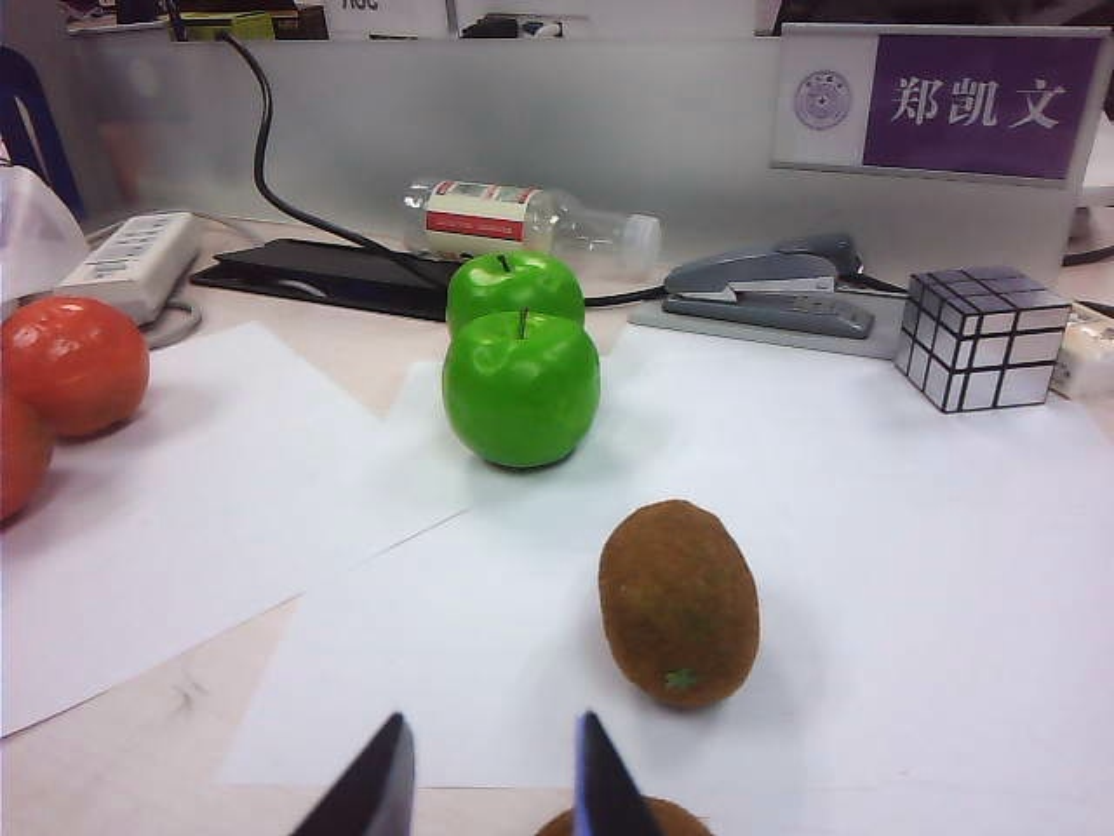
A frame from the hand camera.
In three-dimensional space, how far apart are the apples near (519, 389) and the stapler near (766, 288) (millimeters)?
226 millimetres
In three-dimensional space, how far apart are the power strip near (131, 262) and the plastic bottle near (524, 216) (millimeters)?
290 millimetres
What's the camera depth reading for the plastic bottle (millimeters)?
595 millimetres
